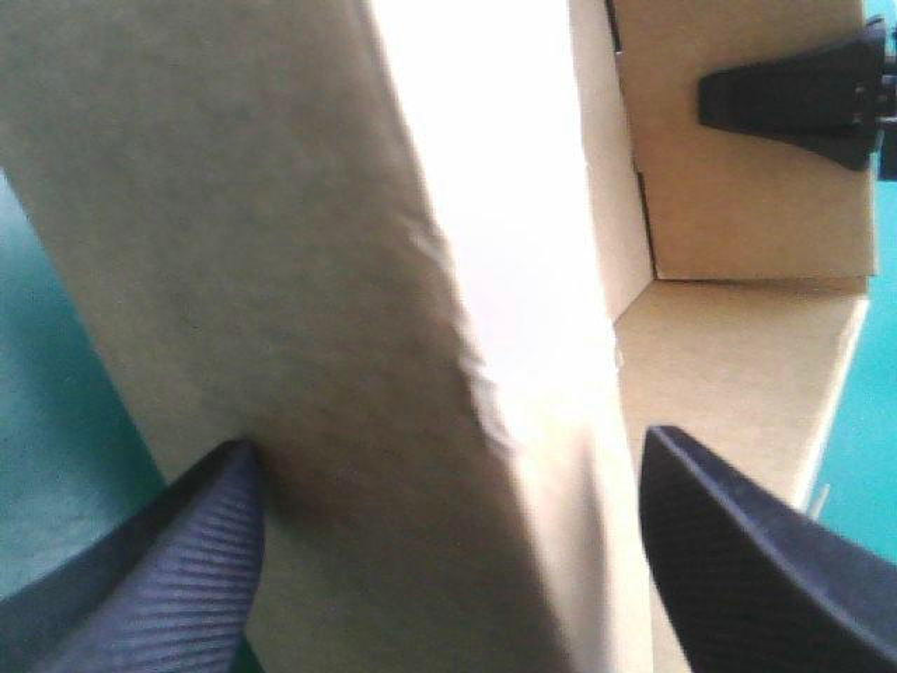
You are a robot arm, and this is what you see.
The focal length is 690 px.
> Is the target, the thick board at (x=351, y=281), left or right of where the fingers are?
Easy: left.
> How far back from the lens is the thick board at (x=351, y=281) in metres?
It's 0.089 m away.
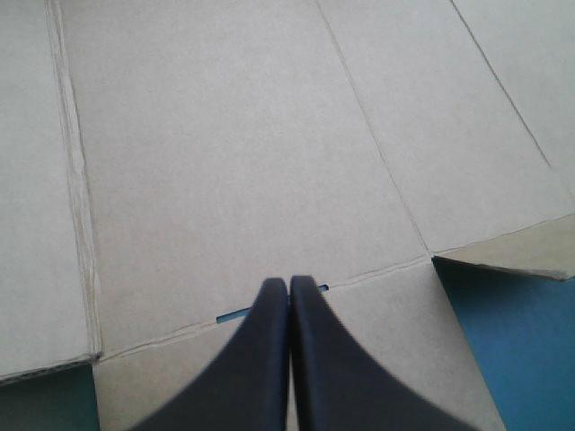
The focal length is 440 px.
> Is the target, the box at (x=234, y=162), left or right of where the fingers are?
Easy: left.
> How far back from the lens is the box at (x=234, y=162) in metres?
It's 0.254 m away.
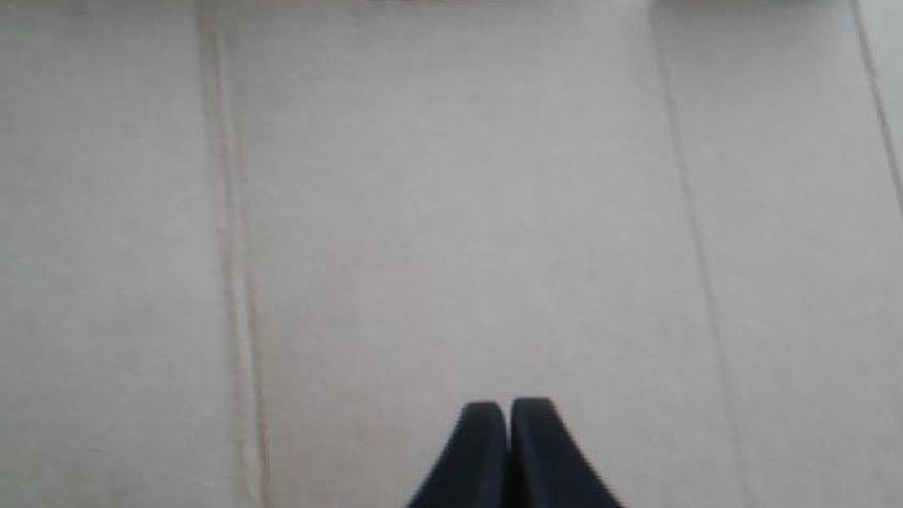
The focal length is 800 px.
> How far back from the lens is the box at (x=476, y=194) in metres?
It's 0.300 m away.
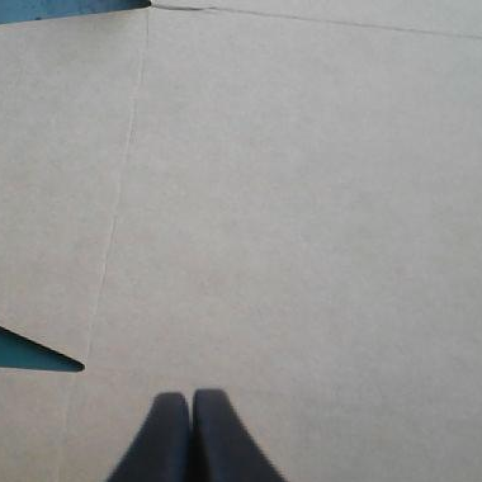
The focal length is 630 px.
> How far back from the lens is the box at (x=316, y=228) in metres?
It's 0.254 m away.
